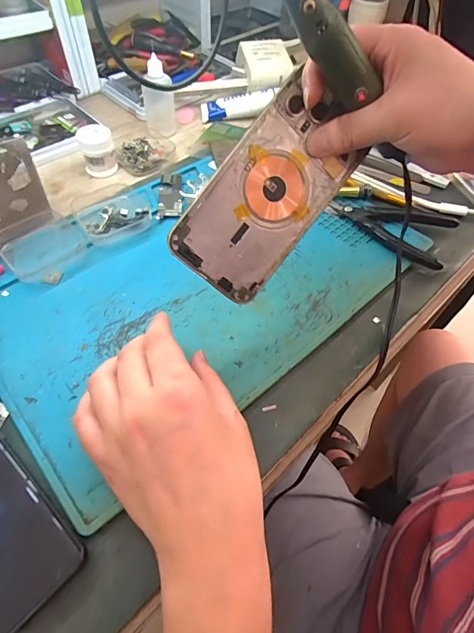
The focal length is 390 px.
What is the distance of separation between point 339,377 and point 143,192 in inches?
10.53

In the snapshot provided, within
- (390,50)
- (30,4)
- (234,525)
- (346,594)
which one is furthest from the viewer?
(30,4)

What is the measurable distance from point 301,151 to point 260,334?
138mm

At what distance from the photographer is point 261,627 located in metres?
0.176

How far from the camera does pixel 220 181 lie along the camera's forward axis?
10.31 inches

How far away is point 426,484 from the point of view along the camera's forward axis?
0.527m

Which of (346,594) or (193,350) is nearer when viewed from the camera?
(193,350)

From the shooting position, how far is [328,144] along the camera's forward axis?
0.264m

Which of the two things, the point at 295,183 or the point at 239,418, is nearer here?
the point at 239,418

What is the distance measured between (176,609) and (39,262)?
0.280m

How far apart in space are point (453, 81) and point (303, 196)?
0.351ft

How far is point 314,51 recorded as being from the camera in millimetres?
223

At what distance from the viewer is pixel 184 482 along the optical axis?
0.632 feet

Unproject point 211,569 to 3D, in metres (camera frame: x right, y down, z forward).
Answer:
(-0.012, 0.118, 0.181)

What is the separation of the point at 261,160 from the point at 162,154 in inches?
9.05

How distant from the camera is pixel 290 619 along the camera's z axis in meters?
0.390

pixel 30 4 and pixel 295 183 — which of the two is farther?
pixel 30 4

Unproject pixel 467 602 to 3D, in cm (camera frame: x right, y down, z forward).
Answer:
(15.0, 18.6, 25.2)

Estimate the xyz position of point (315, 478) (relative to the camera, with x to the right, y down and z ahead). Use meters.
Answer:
(0.093, 0.190, 0.454)

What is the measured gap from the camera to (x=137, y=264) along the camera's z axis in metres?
0.342

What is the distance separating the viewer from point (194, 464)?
7.65 inches

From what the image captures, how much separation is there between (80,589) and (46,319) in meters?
0.186

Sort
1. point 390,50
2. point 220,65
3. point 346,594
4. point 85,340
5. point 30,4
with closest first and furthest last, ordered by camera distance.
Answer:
point 390,50 → point 85,340 → point 346,594 → point 30,4 → point 220,65
